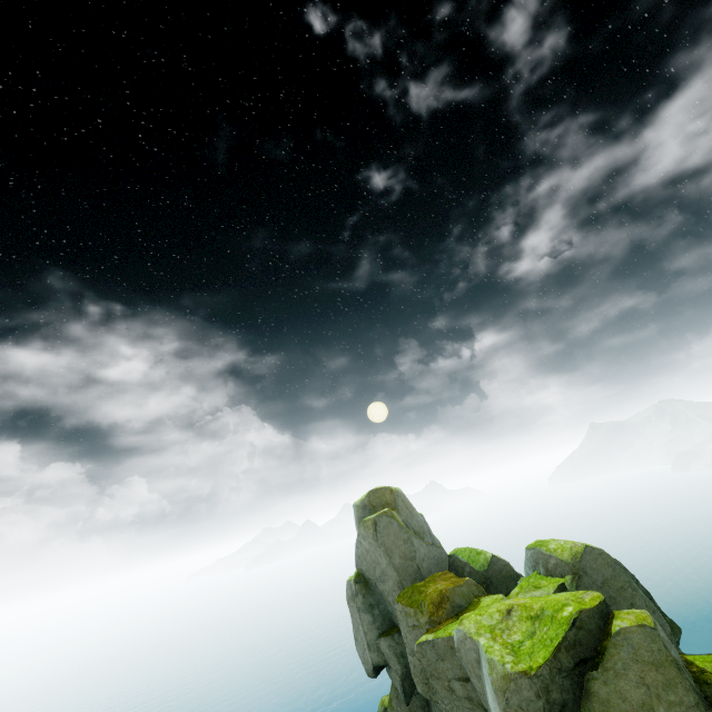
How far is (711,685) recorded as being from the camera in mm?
6340

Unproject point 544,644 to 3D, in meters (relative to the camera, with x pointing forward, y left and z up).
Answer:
(7.23, -3.83, -5.86)

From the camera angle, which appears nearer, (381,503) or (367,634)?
(367,634)

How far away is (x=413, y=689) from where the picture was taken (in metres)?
12.1

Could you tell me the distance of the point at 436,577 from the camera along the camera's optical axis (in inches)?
501

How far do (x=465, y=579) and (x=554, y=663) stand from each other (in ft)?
17.0

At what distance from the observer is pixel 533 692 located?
260 inches

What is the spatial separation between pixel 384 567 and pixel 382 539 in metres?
0.97

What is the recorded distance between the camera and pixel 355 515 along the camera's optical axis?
1583 centimetres

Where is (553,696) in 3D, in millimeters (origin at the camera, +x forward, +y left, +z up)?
(6594, -3657, -6316)

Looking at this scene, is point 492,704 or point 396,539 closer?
point 492,704

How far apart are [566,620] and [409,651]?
221 inches

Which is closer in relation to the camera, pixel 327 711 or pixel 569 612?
pixel 569 612

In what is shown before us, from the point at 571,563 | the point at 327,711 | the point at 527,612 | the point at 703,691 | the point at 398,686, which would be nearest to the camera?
the point at 703,691

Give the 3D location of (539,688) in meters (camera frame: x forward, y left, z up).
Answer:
(6.62, -3.40, -6.17)

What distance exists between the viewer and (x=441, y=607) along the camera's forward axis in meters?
10.5

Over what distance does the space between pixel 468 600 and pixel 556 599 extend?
3.58 metres

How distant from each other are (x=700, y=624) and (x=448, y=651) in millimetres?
109967

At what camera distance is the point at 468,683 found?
862cm

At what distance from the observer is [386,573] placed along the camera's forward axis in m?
13.2

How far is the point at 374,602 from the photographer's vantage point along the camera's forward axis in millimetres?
13352

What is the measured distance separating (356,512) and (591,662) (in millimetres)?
10000

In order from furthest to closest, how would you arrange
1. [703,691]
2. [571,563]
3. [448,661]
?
[571,563]
[448,661]
[703,691]
